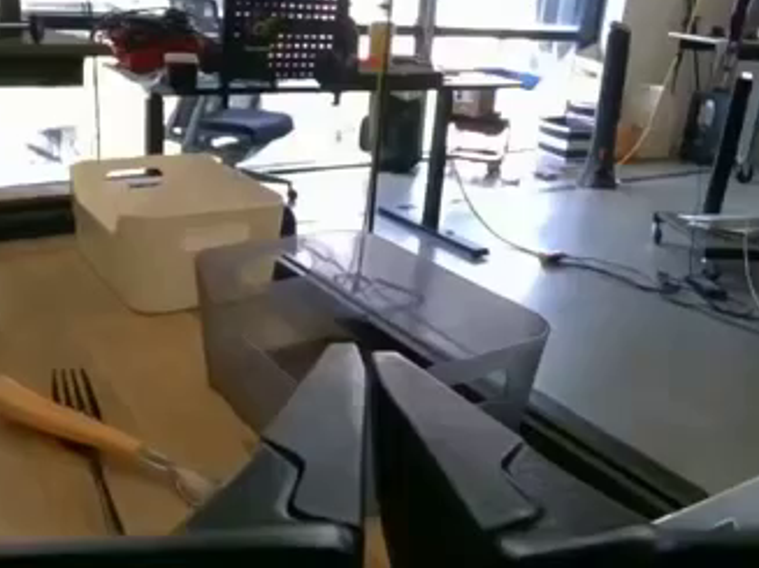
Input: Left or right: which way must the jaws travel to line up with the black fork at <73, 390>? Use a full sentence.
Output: Relative to my fingers, the black fork at <73, 390> is on my left.
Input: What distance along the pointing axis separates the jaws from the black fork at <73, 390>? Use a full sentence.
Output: Moving straight along its axis, the tool tip reaches the level of the black fork at <73, 390> after 12.1 inches.
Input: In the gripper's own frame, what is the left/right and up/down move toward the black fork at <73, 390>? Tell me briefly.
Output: Go 6.2 inches left and 7.4 inches down.
